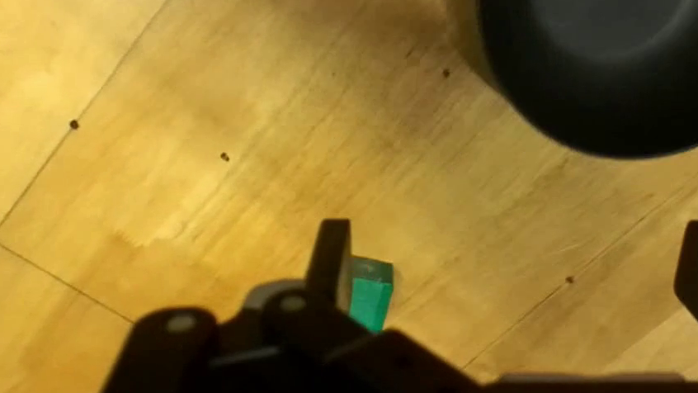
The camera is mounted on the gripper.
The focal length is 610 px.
1. Does the point at (550,78) lie beyond 500 millimeters of the camera? Answer yes or no.
No
2. What is the depth value of the point at (273,7) in mm?
356
3. Work out whether the point at (299,16) or the point at (414,300) is the more distant one.
point at (414,300)
4. Tell me how far into the scene the point at (545,57) sits, measured from the camera. (in mm)
339
5. Straight-line distance, the point at (273,7) to the point at (550,78) in mm?
163
6. Compute the norm of the vector from the point at (650,327) to the point at (414,300). (in mm)
174
